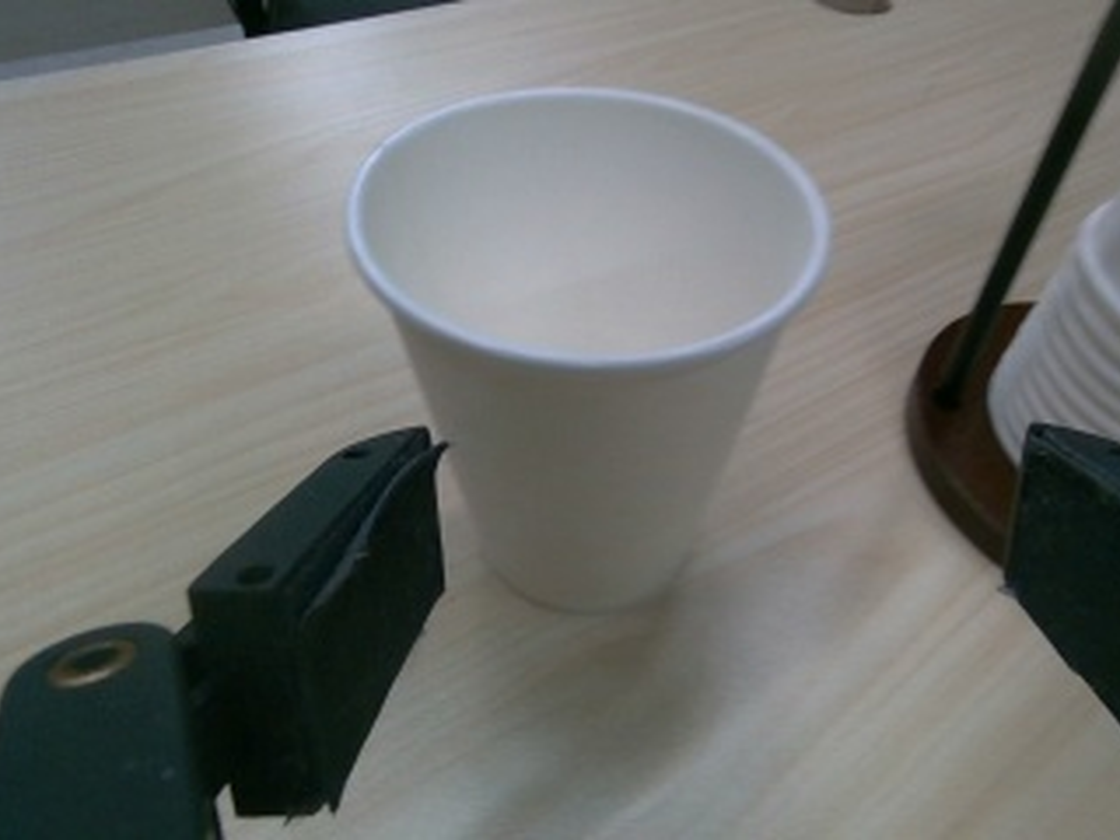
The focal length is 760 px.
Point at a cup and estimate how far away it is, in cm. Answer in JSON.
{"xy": [596, 330], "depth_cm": 17.0}
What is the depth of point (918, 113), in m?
0.346
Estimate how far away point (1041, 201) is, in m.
0.161
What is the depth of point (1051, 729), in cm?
16.3
